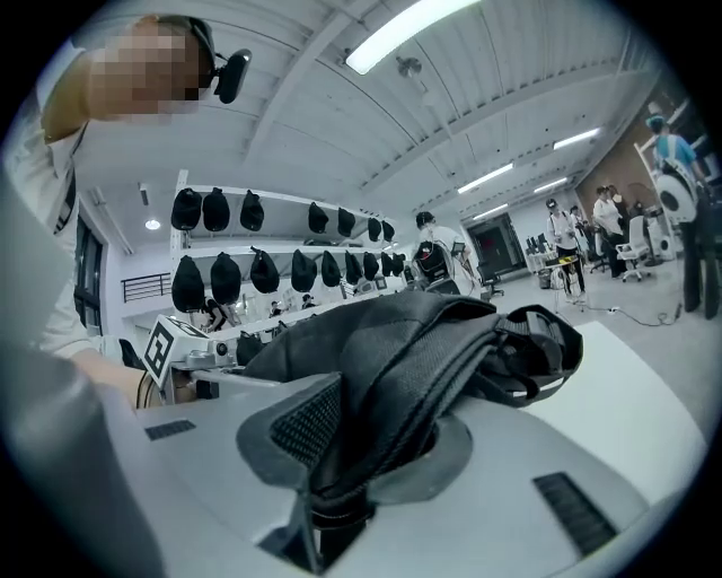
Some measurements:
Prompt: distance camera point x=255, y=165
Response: It's about 160.0 centimetres away.

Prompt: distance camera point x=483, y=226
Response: It's about 448.5 centimetres away.

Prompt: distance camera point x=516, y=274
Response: It's about 424.3 centimetres away.

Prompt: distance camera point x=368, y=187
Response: It's about 264.8 centimetres away.

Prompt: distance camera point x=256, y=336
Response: It's about 75.2 centimetres away.

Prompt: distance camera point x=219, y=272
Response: It's about 64.0 centimetres away.

